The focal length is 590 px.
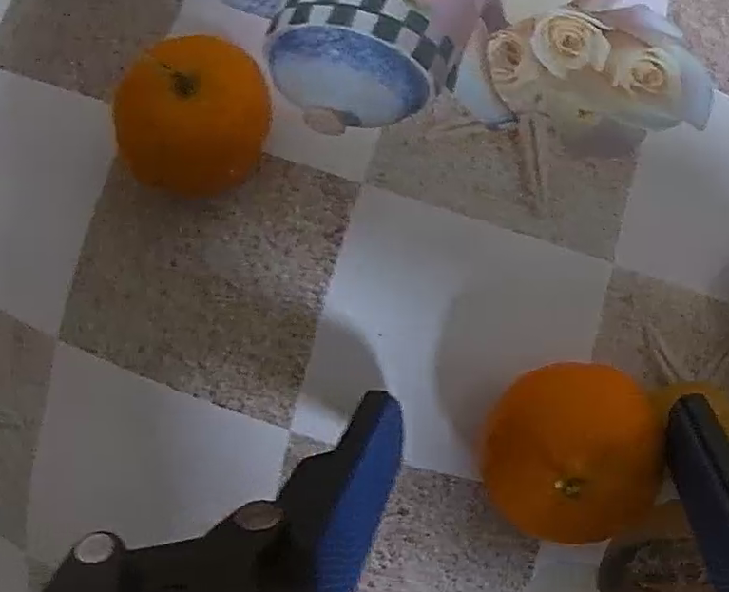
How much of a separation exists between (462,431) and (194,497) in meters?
0.070

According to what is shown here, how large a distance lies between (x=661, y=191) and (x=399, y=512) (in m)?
0.109

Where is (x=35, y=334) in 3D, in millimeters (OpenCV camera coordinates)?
(-91, 12, 141)

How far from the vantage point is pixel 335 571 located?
8.1cm

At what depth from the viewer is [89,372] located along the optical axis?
14.0cm

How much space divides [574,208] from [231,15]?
0.107 meters

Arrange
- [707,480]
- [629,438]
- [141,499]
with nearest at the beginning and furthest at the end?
1. [707,480]
2. [629,438]
3. [141,499]

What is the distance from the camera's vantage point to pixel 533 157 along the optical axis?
0.466 ft

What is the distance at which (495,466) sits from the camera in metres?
0.115

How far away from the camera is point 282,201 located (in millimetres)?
142

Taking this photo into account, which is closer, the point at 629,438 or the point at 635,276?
the point at 629,438

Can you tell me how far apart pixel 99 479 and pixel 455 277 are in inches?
4.25

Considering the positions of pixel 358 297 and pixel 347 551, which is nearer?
pixel 347 551

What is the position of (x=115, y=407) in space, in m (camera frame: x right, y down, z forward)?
(-0.066, 0.029, 0.140)

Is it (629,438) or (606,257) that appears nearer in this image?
(629,438)

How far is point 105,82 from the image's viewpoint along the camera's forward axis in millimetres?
145

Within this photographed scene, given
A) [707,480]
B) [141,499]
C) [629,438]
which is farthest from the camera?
[141,499]

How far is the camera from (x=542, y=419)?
4.27 inches

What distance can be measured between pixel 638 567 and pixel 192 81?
0.534 ft

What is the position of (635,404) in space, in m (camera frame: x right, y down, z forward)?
(0.054, 0.023, 0.108)

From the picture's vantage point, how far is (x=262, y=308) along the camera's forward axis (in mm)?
141

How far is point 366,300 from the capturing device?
0.141 metres

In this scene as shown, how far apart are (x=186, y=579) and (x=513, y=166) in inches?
4.67
